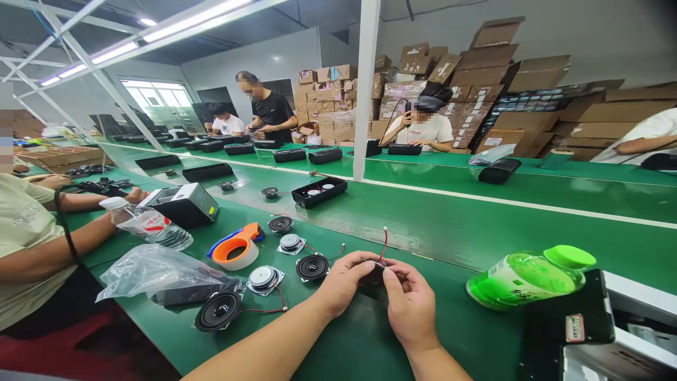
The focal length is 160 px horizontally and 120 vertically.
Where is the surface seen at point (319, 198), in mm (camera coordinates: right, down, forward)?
(-50, 28, 621)

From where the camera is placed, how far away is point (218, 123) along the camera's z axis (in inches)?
93.72

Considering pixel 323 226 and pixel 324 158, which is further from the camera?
pixel 324 158

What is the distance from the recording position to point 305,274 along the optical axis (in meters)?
0.347

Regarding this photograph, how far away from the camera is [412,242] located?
0.450 m

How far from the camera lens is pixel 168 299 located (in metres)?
0.327

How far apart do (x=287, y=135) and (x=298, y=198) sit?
4.877 feet

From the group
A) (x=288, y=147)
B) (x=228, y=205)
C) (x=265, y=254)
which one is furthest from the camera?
(x=288, y=147)

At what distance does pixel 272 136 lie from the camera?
1721mm

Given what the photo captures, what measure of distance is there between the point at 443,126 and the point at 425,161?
1.213 ft

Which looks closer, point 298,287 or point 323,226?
point 298,287

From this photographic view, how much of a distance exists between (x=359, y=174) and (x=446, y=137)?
0.977 metres

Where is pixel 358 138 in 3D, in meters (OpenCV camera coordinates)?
(0.107, -0.302, 0.683)

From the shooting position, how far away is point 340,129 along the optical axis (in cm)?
337.6

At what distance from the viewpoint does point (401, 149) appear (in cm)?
118.8

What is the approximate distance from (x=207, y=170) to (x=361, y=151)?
86.9 centimetres

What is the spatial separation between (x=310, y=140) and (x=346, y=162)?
2.991m

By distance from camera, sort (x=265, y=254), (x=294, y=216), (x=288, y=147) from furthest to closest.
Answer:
(x=288, y=147), (x=294, y=216), (x=265, y=254)

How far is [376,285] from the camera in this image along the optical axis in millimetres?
304

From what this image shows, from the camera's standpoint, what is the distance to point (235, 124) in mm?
2312

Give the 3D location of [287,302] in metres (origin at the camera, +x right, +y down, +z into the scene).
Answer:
(-0.088, 0.285, 0.323)

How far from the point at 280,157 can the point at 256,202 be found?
0.593 meters

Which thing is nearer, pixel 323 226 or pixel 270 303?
pixel 270 303
